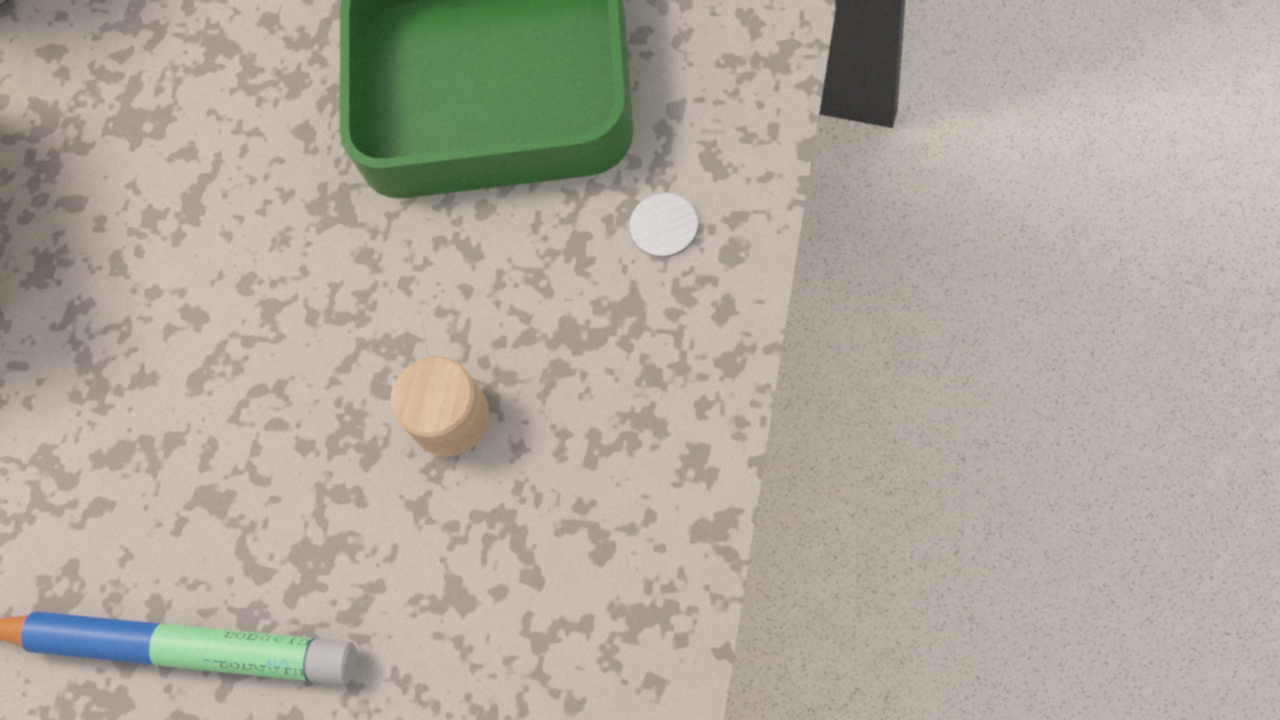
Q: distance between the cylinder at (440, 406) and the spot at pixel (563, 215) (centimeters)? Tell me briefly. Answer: Around 8.9 cm.
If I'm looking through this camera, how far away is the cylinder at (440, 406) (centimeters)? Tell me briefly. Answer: Depth: 48.3 cm.
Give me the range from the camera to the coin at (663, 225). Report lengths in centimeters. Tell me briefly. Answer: 52.0 cm, roughly.
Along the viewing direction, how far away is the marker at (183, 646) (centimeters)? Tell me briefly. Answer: Approximately 47.8 cm.
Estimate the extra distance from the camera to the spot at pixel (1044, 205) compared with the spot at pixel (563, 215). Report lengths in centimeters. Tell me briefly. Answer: 79.6 cm farther.
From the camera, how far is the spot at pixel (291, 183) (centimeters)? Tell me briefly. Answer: That's 54.7 cm.
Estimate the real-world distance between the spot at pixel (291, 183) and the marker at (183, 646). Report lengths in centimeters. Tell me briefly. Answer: I get 17.3 cm.
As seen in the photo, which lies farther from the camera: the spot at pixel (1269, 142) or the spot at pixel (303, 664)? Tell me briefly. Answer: The spot at pixel (1269, 142) is farther.
